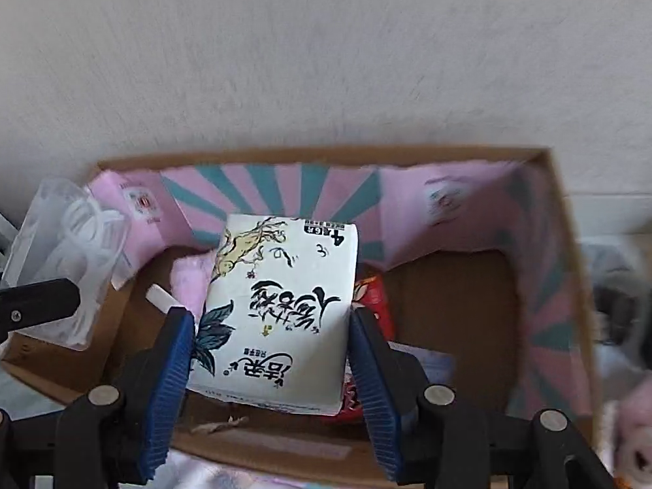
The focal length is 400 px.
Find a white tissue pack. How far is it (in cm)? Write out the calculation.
Pixel: (274, 324)
Edge pixels: (263, 407), (283, 217)
Apparent size = √((283 − 263)² + (407 − 217)²) = 191 px
True size ≈ 5.7 cm
Depth = focal length × true size / apparent size = 400 × 5.7 / 191 = 11.9 cm
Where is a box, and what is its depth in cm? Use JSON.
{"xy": [455, 303], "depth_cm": 23.8}
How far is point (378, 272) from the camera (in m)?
0.268
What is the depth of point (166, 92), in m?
0.242
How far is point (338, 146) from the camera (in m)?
0.246
